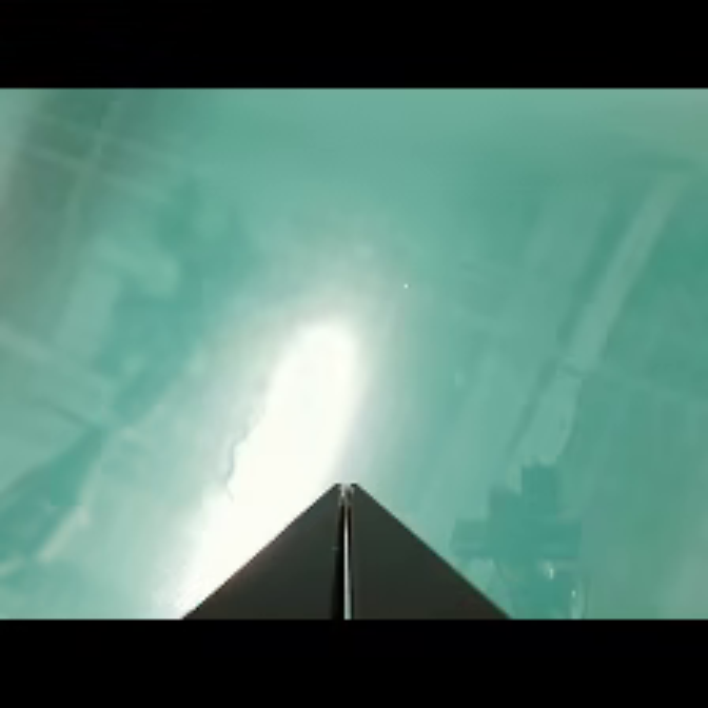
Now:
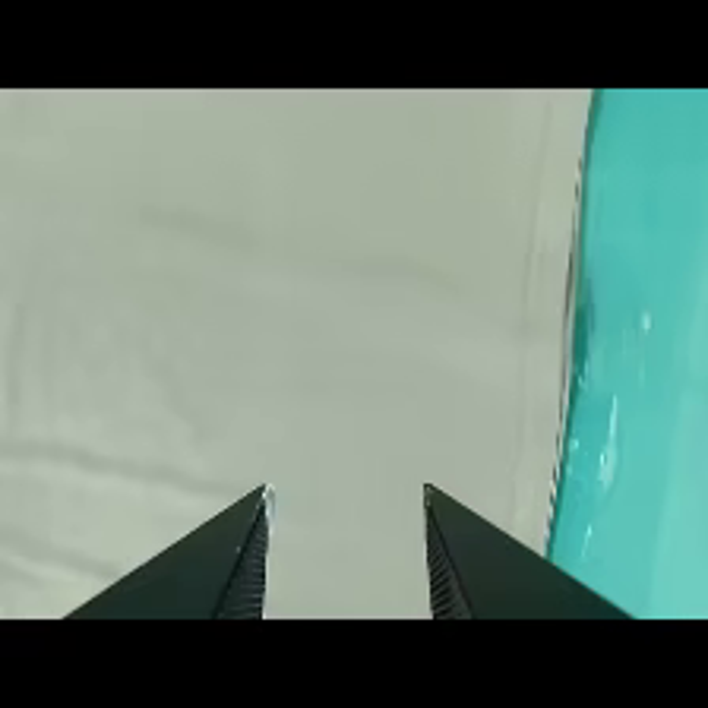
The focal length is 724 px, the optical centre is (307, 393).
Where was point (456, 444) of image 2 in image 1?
out of view
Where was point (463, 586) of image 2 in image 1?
on the gripper
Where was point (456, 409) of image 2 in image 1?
out of view
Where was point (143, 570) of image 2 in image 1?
on the gripper
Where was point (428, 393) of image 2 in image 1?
out of view
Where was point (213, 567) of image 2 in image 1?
on the gripper
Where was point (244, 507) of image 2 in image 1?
on the gripper
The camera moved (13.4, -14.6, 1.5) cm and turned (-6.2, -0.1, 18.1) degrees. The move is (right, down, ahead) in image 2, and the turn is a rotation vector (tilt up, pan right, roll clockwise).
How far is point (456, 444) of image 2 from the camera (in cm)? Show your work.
Match in image 1: out of view, so can't triangulate
Depth by eye ≈ 37.9 cm
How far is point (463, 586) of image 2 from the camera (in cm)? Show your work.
Match in image 1: it moves with the camera, so can't triangulate
Depth by eye ≈ 13.4 cm
